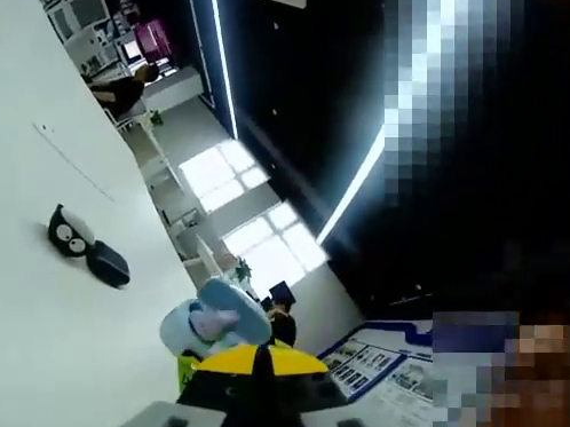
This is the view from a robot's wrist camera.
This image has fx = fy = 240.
Tell me the distance between the camera and the spot at (316,338).
[A] 4.2 metres
[B] 2.4 metres
[C] 1.4 metres
Answer:
A
Based on this photo, what's the distance between the spot at (204,204) and the spot at (316,338)?
[A] 7.5 metres
[B] 3.6 metres
Answer:
B
Measured from the camera, is the spot at (204,204) farther than the spot at (371,341)?
[A] No
[B] Yes
Answer:
B
I need to know: is the spot at (238,371) nearer the camera than the spot at (197,89) is?
[A] No
[B] Yes
Answer:
B
From where this photo was taken, how far away is the spot at (195,88)?
[A] 2.9 metres
[B] 0.8 metres
[C] 5.5 metres
[D] 1.5 metres
Answer:
C
Depth of the spot at (152,87) from the viewer?
[A] 4.8 metres
[B] 6.8 metres
Answer:
A
